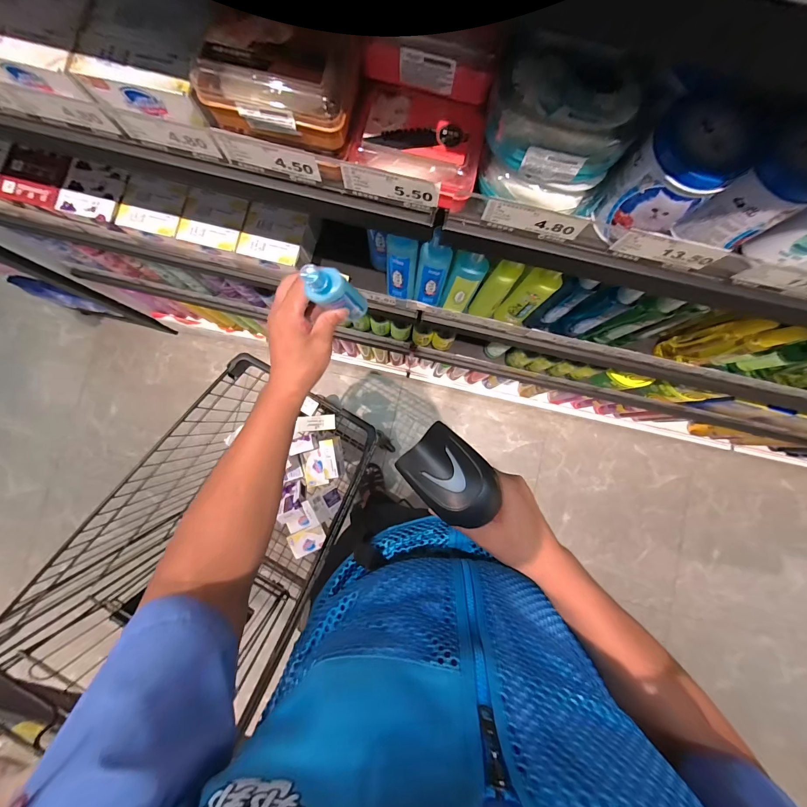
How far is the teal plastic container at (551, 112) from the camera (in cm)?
28.8
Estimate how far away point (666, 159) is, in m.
0.261
